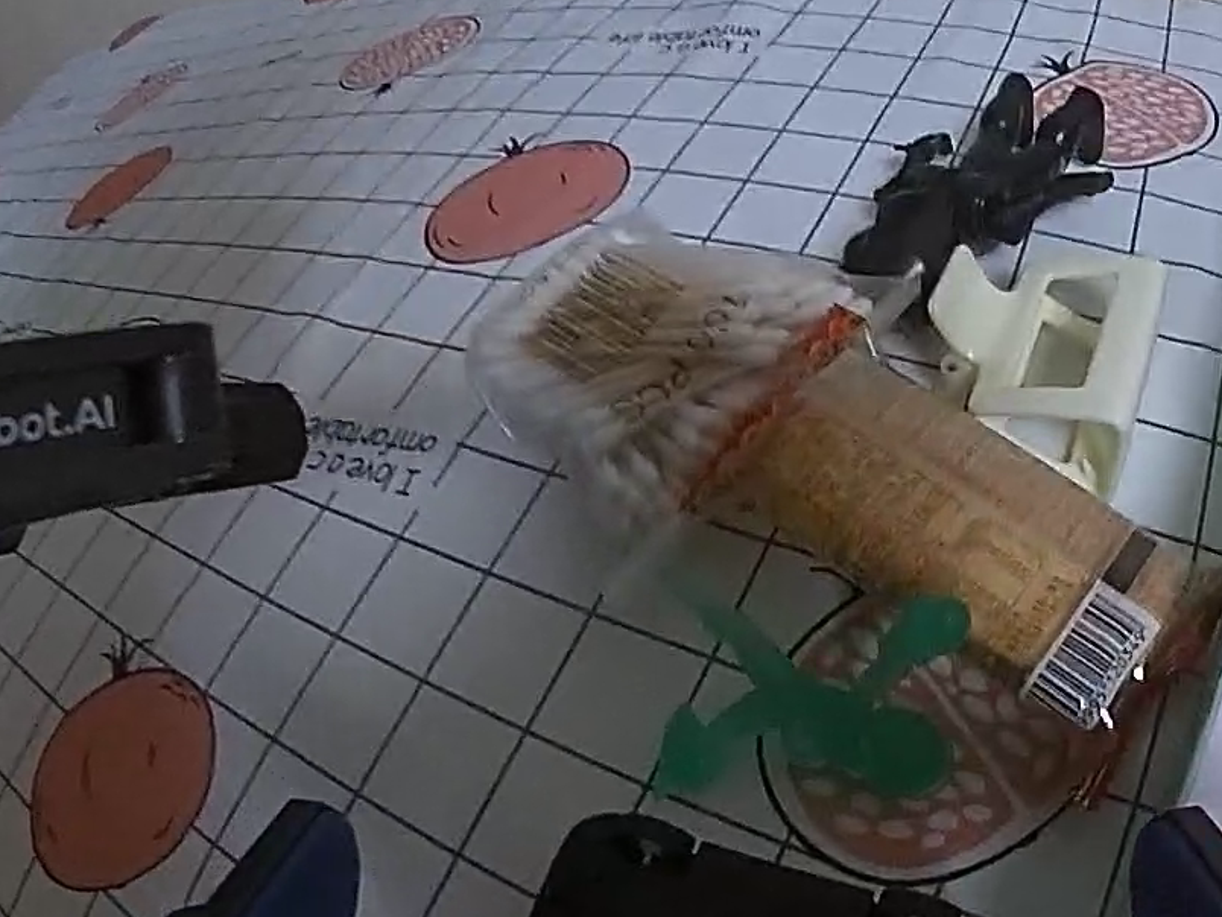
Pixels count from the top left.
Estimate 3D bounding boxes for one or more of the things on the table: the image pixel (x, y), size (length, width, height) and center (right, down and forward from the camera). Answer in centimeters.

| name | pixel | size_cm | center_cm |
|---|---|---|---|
| green plastic toy | [894, 752] | [5.3, 2.8, 3.3] | [3.2, 4.3, 15.4] |
| cotton swab pack | [643, 358] | [7.0, 6.8, 3.4] | [1.1, -2.0, 21.1] |

